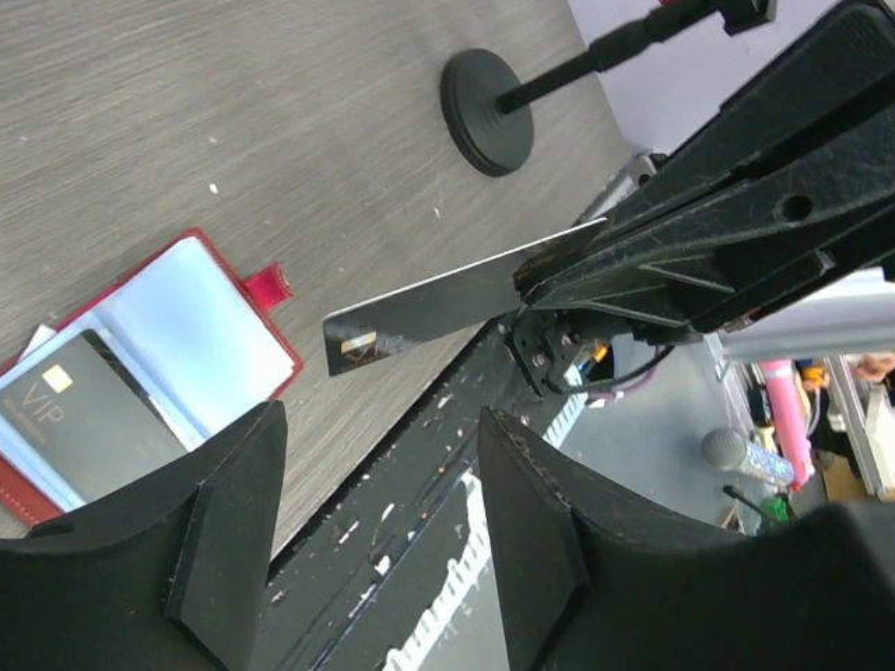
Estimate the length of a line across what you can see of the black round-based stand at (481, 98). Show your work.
Actual size ≈ 10.6 cm
Edges: (465, 52), (508, 173)
Size in pixels = √((508 - 465)² + (173 - 52)²) = 128 px
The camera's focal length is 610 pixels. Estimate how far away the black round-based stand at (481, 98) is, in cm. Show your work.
Depth = focal length × actual size / size in pixels = 610 × 10.6 / 128 = 50.5 cm
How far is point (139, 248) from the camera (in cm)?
31.4
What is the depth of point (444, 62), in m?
0.50
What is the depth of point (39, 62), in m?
0.29
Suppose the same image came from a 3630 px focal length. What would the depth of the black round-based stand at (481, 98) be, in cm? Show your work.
Depth = focal length × actual size / size in pixels = 3630 × 10.6 / 128 = 300.6 cm
